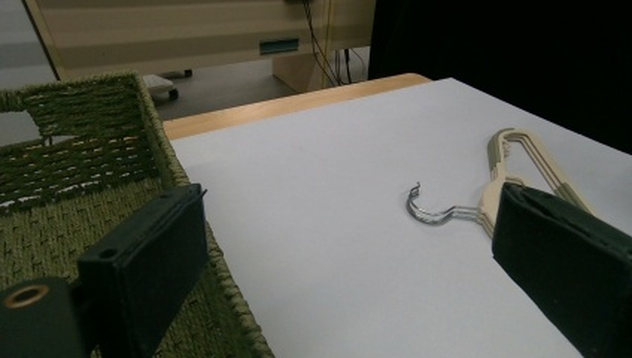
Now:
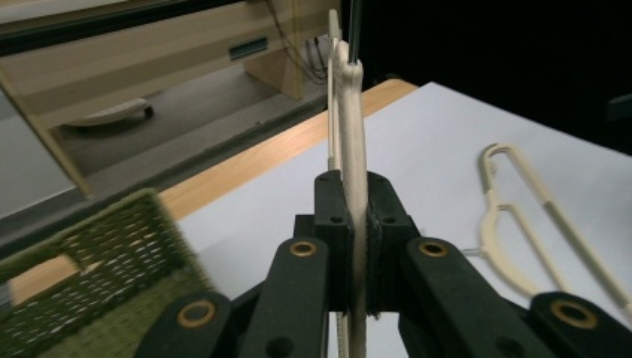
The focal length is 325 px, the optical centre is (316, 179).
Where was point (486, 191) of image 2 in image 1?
[494, 165]
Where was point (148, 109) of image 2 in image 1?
[173, 91]
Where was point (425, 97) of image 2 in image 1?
[442, 88]
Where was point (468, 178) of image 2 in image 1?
[475, 155]
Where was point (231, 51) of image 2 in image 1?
[262, 45]
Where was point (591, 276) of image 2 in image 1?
hidden
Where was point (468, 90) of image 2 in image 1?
hidden
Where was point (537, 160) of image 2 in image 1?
[553, 153]
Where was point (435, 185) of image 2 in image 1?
[439, 156]
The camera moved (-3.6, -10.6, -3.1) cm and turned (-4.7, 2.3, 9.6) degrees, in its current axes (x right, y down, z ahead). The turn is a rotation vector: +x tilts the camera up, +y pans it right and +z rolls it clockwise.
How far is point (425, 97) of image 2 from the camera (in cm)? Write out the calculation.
Same point in image 1: (442, 88)
Lens distortion: small
Without the rotation = (442, 88) rotated by (4.7, -2.3, -9.6) degrees = (411, 41)
Parallax in y = 41 - 97 = -56 px
Pixels from centre = 41 - 179 = -138 px
Depth = (focal length * move down - pixels from centre * move ahead) / parallax = (325 * (-10.6) - (-138) * (-3.1)) / (-56) = (-3445 - 427.8) / (-56) = -3872.8 / (-56) = 69.2 cm
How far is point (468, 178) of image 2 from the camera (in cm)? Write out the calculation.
Same point in image 1: (475, 155)
Lens distortion: small
Without the rotation = (475, 155) rotated by (4.7, -2.3, -9.6) degrees = (453, 104)
Parallax in y = 104 - 178 = -74 px
Pixels from centre = 104 - 179 = -75 px
Depth = (focal length * move down - pixels from centre * move ahead) / parallax = (325 * (-10.6) - (-75) * (-3.1)) / (-74) = (-3445 - 232.5) / (-74) = -3677.5 / (-74) = 49.7 cm
